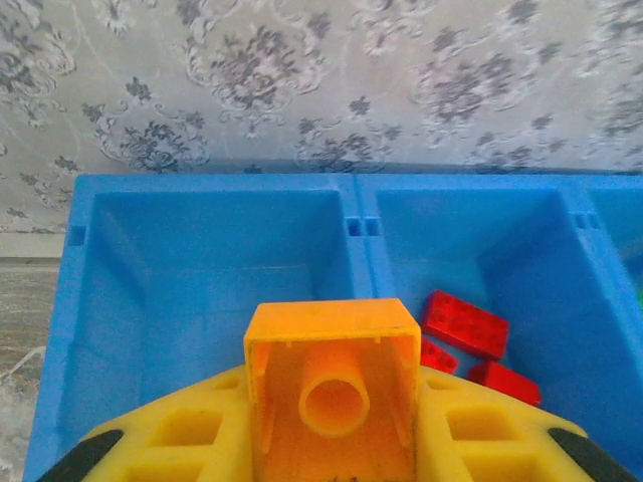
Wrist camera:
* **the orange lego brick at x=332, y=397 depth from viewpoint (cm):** 7.7
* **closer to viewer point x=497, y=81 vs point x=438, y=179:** point x=497, y=81
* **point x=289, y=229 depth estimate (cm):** 26.2
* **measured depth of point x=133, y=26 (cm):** 16.9
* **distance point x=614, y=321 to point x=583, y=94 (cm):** 13.2
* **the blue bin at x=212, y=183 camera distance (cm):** 21.9
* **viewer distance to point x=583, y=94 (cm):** 22.3
